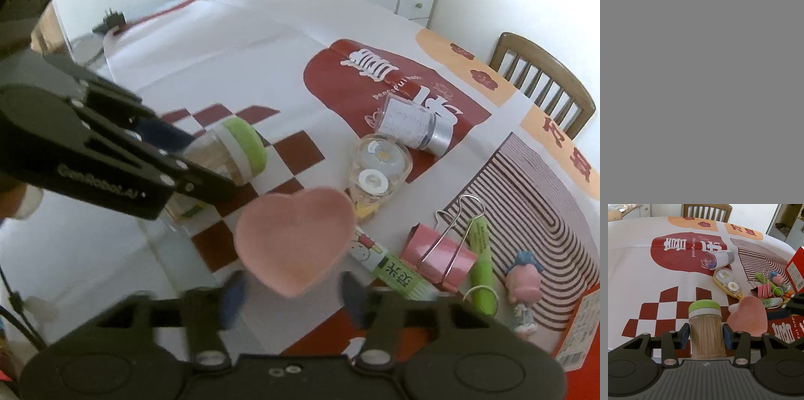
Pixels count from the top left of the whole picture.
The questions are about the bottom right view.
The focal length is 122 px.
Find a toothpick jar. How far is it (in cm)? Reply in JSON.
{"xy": [705, 323], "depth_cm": 13.6}
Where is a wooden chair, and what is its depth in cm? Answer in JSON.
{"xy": [707, 209], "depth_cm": 95.4}
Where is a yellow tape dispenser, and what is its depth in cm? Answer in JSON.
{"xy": [727, 282], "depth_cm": 24.8}
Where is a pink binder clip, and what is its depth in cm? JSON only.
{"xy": [762, 290], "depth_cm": 24.5}
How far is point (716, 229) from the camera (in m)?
0.44
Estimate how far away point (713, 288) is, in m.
0.25
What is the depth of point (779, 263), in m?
0.38
